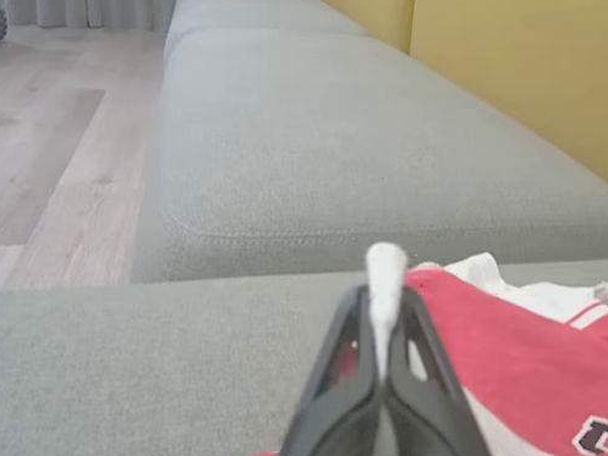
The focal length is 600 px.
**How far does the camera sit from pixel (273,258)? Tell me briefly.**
Looks like 55.5 centimeters.

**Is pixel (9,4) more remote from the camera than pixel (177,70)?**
yes

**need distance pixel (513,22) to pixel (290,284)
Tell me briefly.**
Just about 82.8 centimeters.

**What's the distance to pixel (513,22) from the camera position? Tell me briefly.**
Pixel (513,22) sits about 103.3 centimeters away.

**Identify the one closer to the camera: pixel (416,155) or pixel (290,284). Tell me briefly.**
Closer: pixel (290,284)

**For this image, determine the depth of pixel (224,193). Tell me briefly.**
It's roughly 60.1 centimeters from the lens.

